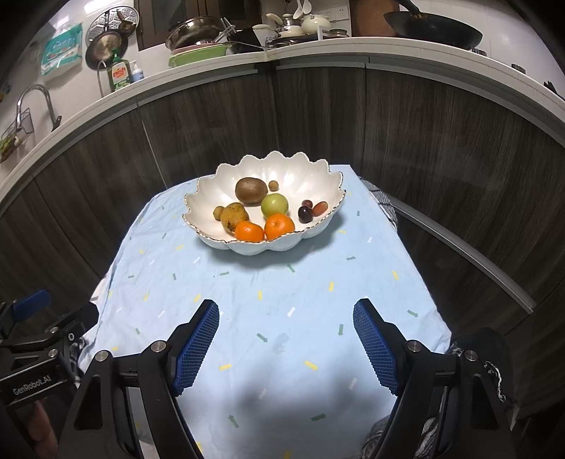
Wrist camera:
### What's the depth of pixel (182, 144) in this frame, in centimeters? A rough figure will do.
56 centimeters or so.

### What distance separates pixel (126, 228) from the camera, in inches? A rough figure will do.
About 23 inches.

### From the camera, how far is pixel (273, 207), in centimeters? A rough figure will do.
Its depth is about 35 centimeters.

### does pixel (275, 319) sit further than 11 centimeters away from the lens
yes

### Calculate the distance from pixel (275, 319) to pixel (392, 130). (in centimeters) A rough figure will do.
About 44 centimeters.

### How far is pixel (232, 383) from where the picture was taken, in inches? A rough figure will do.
I'd estimate 8 inches.

